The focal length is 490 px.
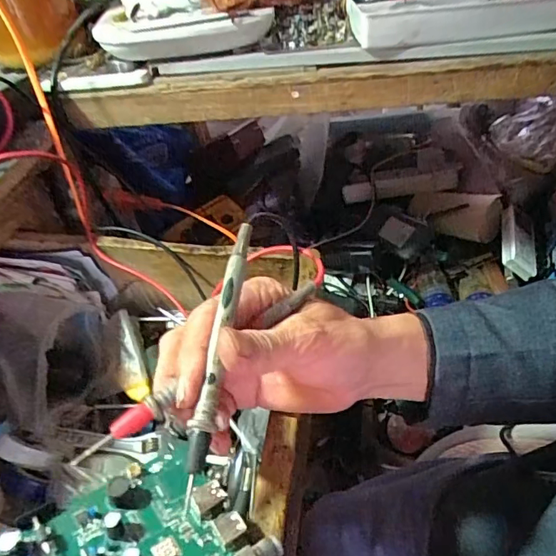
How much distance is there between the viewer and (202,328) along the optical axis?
0.244m

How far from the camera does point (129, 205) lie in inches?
22.58

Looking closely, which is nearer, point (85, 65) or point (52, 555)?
point (52, 555)

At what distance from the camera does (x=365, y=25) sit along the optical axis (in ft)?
1.362

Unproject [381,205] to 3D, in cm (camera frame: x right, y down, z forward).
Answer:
(16.5, -11.5, 78.1)

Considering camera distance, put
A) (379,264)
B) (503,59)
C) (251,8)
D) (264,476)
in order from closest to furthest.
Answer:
(264,476)
(503,59)
(251,8)
(379,264)

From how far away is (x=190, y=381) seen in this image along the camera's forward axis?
22.7 centimetres

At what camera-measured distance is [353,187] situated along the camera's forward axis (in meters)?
0.817

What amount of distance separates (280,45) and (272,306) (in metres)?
0.295

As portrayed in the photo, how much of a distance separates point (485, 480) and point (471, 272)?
35.2 centimetres

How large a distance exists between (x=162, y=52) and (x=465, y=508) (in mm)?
488

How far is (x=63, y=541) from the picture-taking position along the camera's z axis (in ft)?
0.836

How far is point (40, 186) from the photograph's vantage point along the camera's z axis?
1.546 feet

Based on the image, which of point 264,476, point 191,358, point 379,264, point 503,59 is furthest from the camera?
point 379,264

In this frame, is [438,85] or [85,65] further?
[85,65]

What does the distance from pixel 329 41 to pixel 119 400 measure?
0.380 m

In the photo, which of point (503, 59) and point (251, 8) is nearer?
point (503, 59)

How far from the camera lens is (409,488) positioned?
0.475 meters

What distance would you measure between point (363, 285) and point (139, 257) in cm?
40.3

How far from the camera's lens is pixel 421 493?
463 millimetres

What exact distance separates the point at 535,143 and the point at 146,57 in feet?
1.798

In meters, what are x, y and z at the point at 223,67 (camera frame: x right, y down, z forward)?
(-0.049, -0.191, 0.457)

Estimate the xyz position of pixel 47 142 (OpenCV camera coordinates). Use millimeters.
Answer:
(-198, -116, 436)
